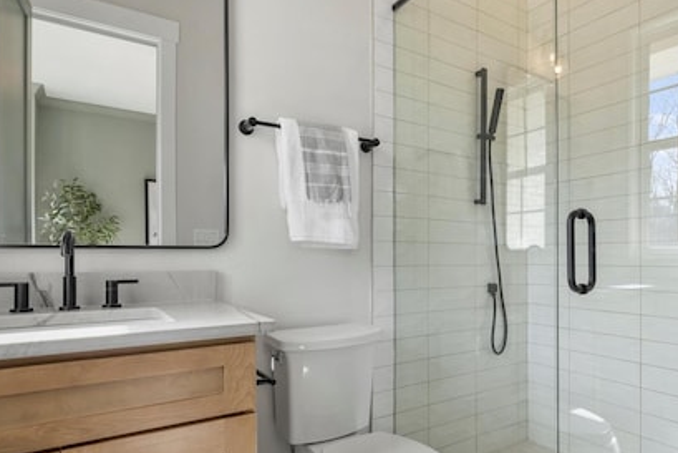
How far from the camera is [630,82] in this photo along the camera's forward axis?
5.87ft

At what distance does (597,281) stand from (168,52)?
170 centimetres

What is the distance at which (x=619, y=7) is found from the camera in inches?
71.6

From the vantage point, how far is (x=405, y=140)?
1942 mm

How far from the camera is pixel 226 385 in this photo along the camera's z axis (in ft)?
3.28

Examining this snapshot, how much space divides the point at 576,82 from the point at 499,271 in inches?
31.4

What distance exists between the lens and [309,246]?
1663 millimetres

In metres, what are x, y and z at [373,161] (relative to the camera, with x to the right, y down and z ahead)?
(0.15, -0.26, 1.89)

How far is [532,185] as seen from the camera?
5.83 feet

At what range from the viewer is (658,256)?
164cm

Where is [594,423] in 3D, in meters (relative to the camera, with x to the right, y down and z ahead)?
(0.94, 0.72, 1.60)

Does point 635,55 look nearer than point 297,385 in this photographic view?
No

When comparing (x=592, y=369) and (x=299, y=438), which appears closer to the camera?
(x=299, y=438)

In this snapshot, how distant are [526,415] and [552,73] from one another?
140 centimetres

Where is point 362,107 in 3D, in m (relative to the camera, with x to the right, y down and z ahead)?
(0.10, -0.48, 1.88)

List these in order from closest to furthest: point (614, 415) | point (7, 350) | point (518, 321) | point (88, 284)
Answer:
point (7, 350)
point (88, 284)
point (614, 415)
point (518, 321)

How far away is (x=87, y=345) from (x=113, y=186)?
0.70 metres

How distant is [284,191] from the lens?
1589 mm

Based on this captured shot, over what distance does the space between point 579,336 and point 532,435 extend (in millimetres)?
482

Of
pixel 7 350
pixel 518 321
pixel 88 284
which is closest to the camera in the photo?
pixel 7 350

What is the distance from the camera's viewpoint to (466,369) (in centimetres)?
190

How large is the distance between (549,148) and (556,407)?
100cm
